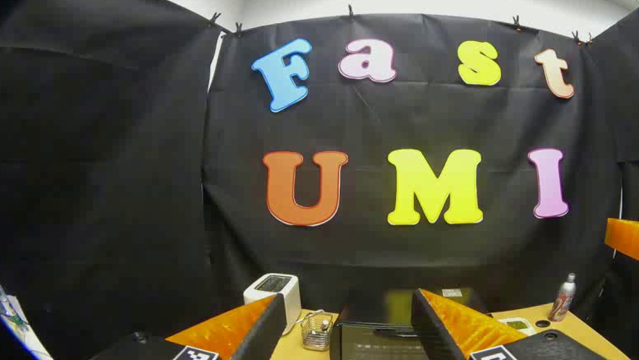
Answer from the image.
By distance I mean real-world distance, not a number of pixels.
How far does the point at x=342, y=158 sit from the point at x=443, y=31?
Straight line: 771 millimetres.
Please tell me the depth of the point at x=194, y=191 as seen from the camera.
824 millimetres.
Find which of the point at x=140, y=161 and the point at x=439, y=56 lies farther from the camera.
The point at x=439, y=56 is deeper.
How far does the point at x=439, y=56 sit from the point at x=305, y=42?
That's roughly 551 millimetres.
what is distance of the point at x=342, y=158 to the camera
About 891 millimetres from the camera.
Distance between the point at x=140, y=161 and the point at x=194, y=191 please
Around 231 millimetres.
Does the point at x=443, y=31 lie farther from the camera than the point at x=229, y=318? (Y/N)
Y
